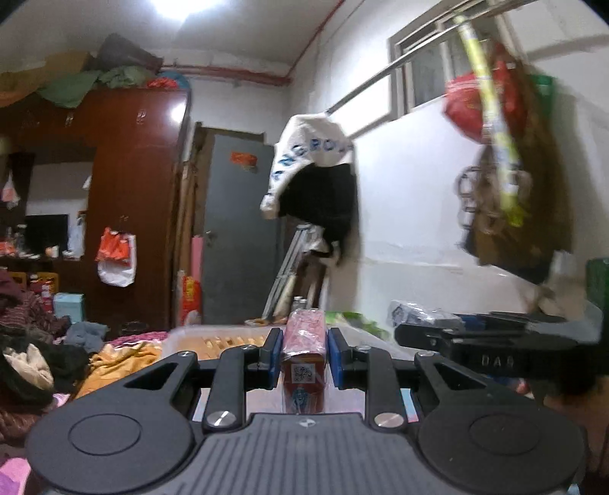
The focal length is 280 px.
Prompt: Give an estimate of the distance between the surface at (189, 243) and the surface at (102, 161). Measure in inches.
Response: I get 46.0 in.

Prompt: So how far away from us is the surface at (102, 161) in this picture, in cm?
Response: It's 185.6 cm away.

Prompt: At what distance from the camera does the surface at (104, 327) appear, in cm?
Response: Close to 117.7 cm.

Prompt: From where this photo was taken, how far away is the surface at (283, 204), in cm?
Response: Maybe 136.9 cm.

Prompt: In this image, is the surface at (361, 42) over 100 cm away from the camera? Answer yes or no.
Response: yes

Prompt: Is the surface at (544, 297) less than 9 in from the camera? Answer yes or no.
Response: no

